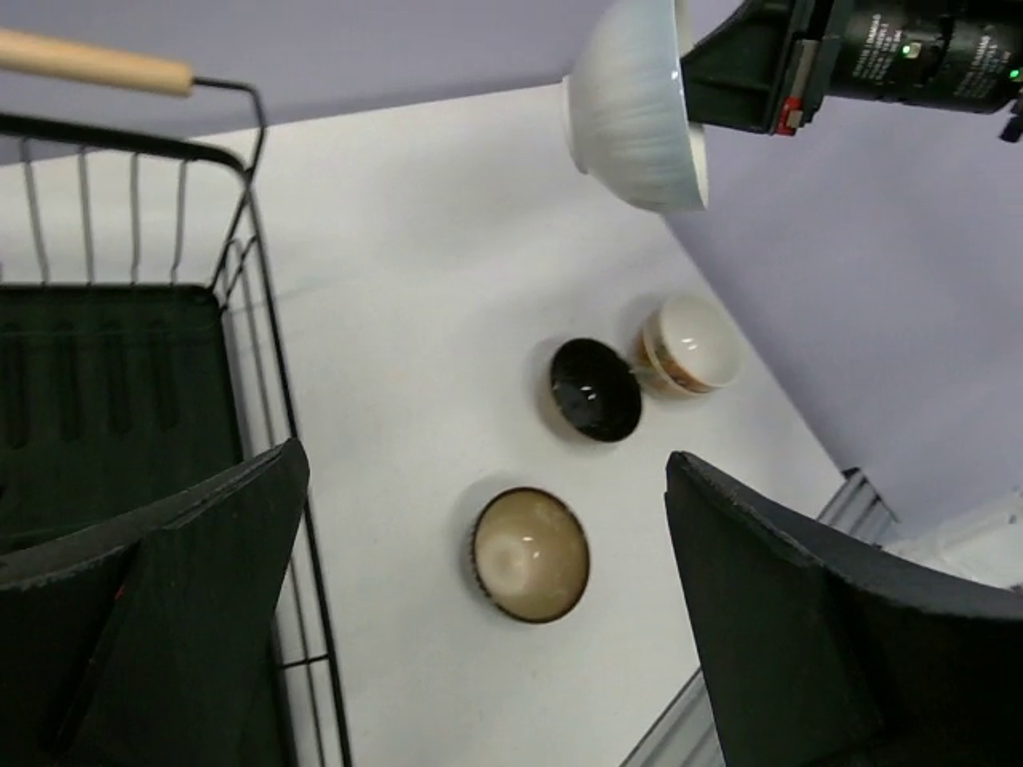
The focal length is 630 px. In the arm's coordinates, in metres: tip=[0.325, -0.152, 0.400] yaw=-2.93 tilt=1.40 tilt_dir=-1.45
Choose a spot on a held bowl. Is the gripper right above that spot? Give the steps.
Held bowl: pixel (636, 104)
Where the gripper would land: (265, 636)
Gap right in the picture ≈ 0.080 m
Gap up in the picture ≈ 0.201 m
Picture right, in the arm's axes = (cos(yaw), sin(yaw)) = (cos(-2.93), sin(-2.93)) = (-0.978, -0.210)
Picture up, in the arm's axes = (-sin(yaw), cos(yaw)) = (0.210, -0.978)
Move = gap right × picture right + gap up × picture up = 0.080 × (-0.978, -0.210) + 0.201 × (0.210, -0.978) = (-0.036, -0.213) m
New position = tip + move = (0.325, -0.152) + (-0.036, -0.213) = (0.289, -0.365) m
Length of the move = √((-0.036)² + (-0.213)²) = 0.216 m
Lined up (within 0.02 m)? 0.216 ≥ 0.02, so no
